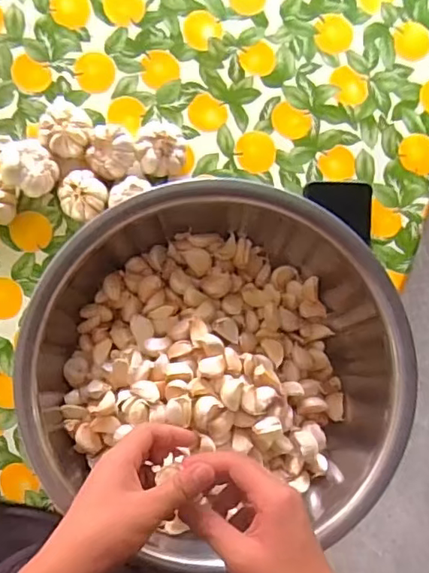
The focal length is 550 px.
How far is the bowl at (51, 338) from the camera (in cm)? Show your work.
Edge pixels: (12, 376), (418, 376)
Actual size ~ 43.1 cm
Size in the image = 418 - 12 = 406 px
Depth = focal length * actual size / size in the image = 550 * 43.1 / 406 = 58.4 cm
